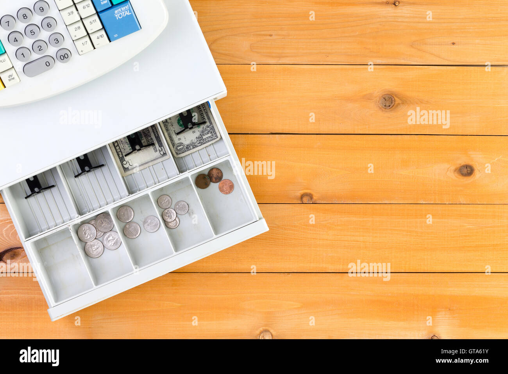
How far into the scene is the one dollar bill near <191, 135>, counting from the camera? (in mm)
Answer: 580 mm, roughly.
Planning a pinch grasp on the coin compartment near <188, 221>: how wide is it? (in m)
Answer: My estimate is 0.06 m.
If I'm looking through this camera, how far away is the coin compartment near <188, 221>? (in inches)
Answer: Around 23 in.
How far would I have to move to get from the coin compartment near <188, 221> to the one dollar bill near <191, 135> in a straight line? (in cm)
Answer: Around 11 cm, point to point.
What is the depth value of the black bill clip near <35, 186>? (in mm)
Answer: 561 mm or so.
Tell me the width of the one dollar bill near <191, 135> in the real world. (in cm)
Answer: I'd estimate 7 cm.
